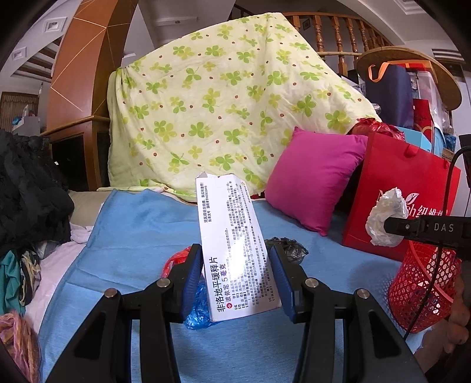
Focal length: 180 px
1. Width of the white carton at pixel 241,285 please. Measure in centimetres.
4 cm, roughly.
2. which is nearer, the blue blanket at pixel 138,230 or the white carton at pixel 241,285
Should be the white carton.
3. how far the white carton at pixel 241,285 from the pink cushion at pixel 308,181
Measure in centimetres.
52 cm
